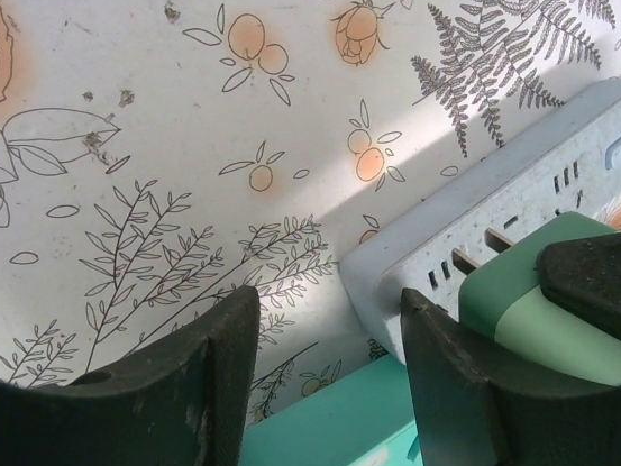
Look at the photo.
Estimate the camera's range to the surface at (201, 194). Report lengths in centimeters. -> 13.6 centimeters
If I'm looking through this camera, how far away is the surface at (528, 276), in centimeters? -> 9.7 centimeters
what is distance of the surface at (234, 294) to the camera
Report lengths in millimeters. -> 135 millimeters
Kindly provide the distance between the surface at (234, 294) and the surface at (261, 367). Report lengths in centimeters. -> 4.2 centimeters
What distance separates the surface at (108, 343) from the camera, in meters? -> 0.134 meters
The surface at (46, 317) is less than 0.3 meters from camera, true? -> yes
